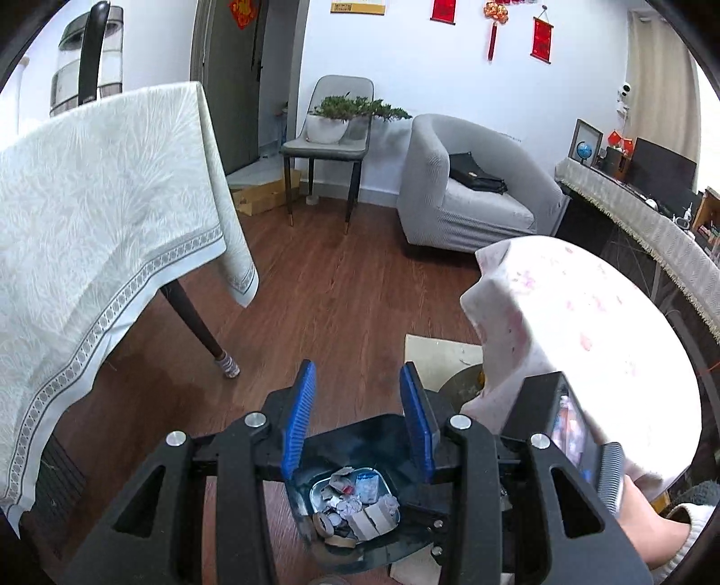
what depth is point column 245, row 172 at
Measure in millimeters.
Estimated at 2141 mm.
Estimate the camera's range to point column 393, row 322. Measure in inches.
I'd estimate 37.9 in.
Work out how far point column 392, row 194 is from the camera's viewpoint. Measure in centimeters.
Roughly 167.7 cm from the viewpoint.
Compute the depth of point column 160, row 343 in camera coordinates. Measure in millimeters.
Looks like 756 mm.
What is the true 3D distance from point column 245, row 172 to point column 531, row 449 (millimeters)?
2607 mm or so.
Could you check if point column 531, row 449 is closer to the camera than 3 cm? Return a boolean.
False
